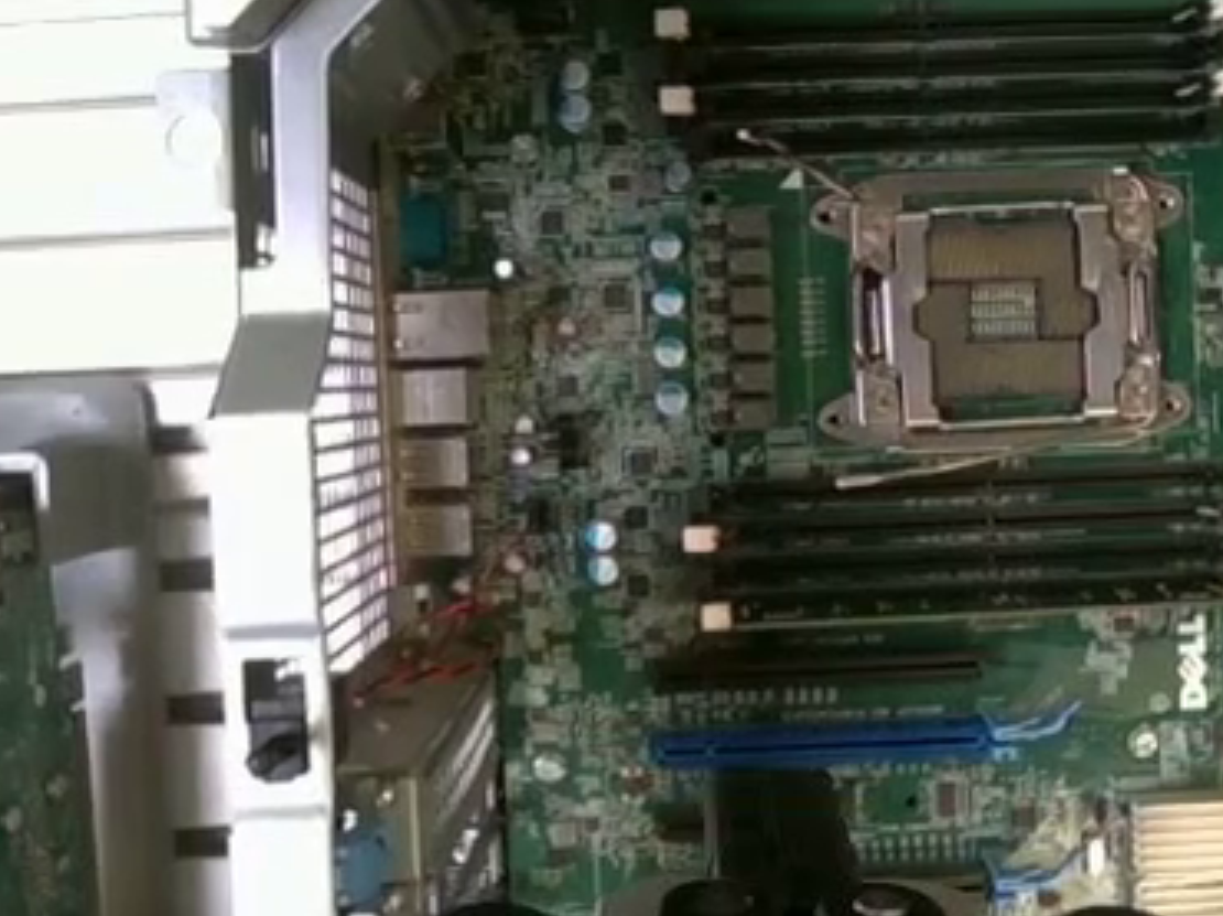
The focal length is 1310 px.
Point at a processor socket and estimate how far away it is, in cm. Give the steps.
Pixel: (1003, 286)
Edge pixels: (855, 314), (1155, 307)
Size in the image = sqrt((1155 - 855)^2 + (314 - 307)^2) = 300 px
Actual size ≈ 8.1 cm
Depth = focal length * actual size / size in the image = 1310 * 8.1 / 300 = 35.4 cm
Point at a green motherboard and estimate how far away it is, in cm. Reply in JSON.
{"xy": [1211, 606], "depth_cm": 35.8}
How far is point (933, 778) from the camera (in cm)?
35.9
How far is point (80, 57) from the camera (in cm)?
37.5
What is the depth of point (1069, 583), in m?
0.355
